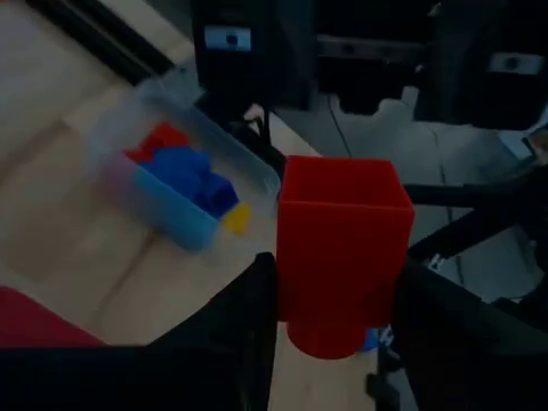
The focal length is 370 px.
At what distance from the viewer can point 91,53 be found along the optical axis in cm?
46.5

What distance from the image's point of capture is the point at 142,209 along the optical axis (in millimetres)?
375

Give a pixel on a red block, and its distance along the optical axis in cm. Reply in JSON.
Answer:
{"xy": [343, 234], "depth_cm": 8.6}

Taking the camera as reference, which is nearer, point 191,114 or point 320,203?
point 320,203

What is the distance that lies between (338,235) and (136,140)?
0.377 m

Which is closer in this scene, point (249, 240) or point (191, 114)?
point (249, 240)

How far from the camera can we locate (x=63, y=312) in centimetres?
29.9

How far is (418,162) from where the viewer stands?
339.9 cm

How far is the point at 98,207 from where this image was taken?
36.5 centimetres

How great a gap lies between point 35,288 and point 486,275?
3.468m

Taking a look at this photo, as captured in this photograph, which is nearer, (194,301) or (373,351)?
(194,301)

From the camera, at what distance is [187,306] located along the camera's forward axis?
366 mm

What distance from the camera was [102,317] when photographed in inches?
12.36

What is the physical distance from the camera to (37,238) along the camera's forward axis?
0.317 m

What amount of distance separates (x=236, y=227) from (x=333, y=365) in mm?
204

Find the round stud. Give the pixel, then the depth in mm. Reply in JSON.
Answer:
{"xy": [322, 337], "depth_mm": 105}

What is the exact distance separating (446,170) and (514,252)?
4.173ft

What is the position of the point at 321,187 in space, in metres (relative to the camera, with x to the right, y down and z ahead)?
(0.012, -0.005, 0.095)

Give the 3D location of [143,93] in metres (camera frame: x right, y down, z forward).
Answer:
(-0.135, -0.117, 0.397)
